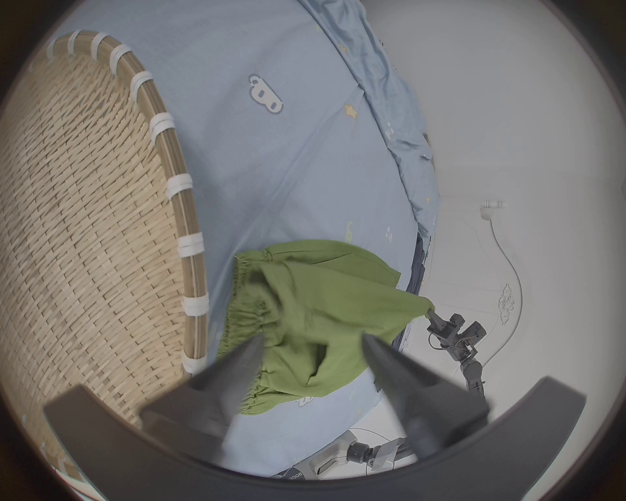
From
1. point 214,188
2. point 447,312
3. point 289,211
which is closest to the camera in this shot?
point 214,188

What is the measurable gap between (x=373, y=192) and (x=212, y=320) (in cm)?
35.3

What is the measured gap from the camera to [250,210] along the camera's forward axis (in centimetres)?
15.0

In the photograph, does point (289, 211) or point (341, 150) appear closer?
point (289, 211)

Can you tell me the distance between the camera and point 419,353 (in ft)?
2.582

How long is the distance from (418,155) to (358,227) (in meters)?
0.429

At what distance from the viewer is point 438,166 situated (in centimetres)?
129.9

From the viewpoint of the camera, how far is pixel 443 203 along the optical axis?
108.7cm

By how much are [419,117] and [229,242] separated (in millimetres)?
774

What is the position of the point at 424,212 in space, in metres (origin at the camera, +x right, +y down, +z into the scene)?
(0.479, -0.164, 0.633)

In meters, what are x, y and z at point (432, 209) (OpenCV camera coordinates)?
(0.560, -0.192, 0.679)

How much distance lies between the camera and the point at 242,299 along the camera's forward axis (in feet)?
0.450

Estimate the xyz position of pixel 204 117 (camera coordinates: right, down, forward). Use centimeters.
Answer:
(-9.3, -11.4, 10.5)

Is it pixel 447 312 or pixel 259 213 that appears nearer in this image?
pixel 259 213

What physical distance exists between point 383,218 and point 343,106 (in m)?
0.259

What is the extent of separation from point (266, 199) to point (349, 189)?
0.161 metres

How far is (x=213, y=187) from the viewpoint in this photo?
123 mm

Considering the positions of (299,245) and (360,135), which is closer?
(299,245)

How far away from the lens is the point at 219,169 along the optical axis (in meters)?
0.124

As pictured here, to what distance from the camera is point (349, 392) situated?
374 millimetres

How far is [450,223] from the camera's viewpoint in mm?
991

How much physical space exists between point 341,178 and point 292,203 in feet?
0.368

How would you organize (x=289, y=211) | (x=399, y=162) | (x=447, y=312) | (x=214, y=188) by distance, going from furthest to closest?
(x=447, y=312) > (x=399, y=162) > (x=289, y=211) > (x=214, y=188)
